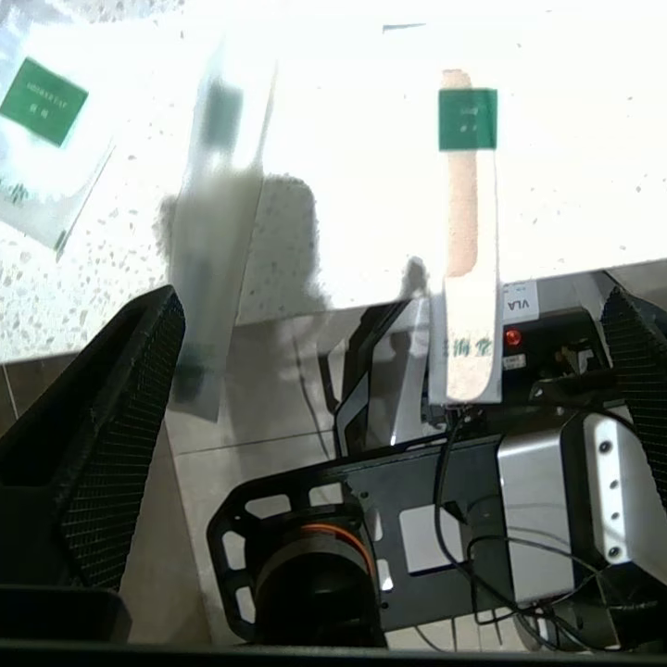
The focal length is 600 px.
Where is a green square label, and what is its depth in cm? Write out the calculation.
Location: (42, 103)
Edges: (28, 129), (57, 75)
Size in the image = √((57 - 28)² + (129 - 75)²) = 61 px
Real size ≈ 2.7 cm
Depth = focal length × real size / size in the image = 600 × 2.7 / 61 = 26.6 cm
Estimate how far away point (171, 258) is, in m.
0.287
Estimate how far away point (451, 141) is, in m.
0.296
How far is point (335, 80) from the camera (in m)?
0.287
